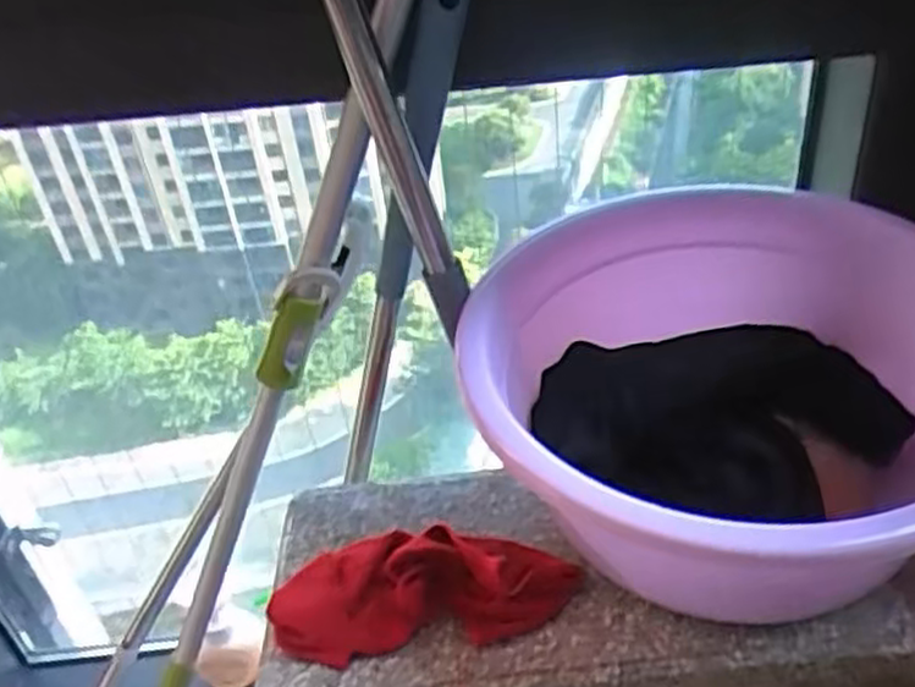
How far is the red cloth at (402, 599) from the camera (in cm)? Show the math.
Edge pixels: (266, 617), (578, 567)
Physical size ≈ 22.5 cm
Size in pixels = √((578 − 266)² + (617 − 567)²) = 316 px
Focal length ≈ 890 px
Depth = focal length × physical size ÷ size in pixels = 890 × 22.5 ÷ 316 = 63.4 cm
